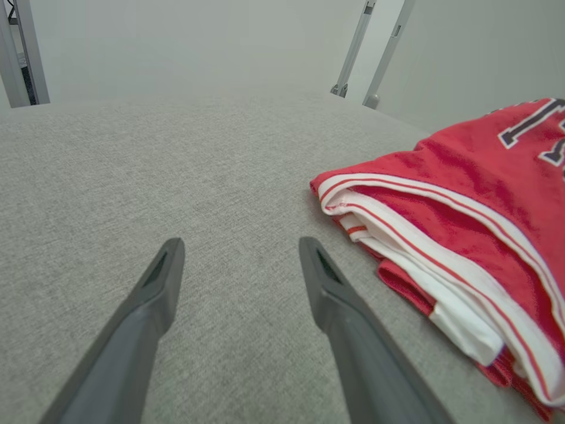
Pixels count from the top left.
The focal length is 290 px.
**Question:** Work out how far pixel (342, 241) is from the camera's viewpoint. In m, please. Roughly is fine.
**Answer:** 0.19 metres.

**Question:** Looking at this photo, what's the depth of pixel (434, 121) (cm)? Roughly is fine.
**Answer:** That's 94 centimetres.

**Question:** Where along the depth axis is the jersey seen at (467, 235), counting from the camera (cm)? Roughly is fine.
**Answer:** About 18 centimetres.

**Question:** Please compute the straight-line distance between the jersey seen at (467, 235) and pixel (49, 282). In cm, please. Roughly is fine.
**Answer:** My estimate is 21 centimetres.

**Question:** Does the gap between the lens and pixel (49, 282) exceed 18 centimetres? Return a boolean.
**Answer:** False

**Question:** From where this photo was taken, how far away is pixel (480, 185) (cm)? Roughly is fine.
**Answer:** I'd say 19 centimetres.

